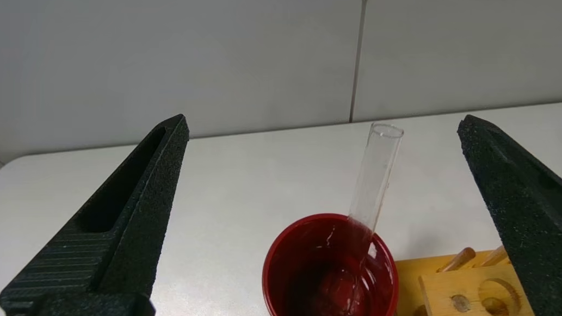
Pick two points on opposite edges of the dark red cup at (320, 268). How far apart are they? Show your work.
Physical size ≈ 8.2 cm
Endpoints: (263, 269), (395, 268)
Size in the image = √((395 - 263)² + (269 - 268)²) = 132 px
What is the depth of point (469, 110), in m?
0.400
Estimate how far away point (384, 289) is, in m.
0.224
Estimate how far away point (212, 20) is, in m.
0.281
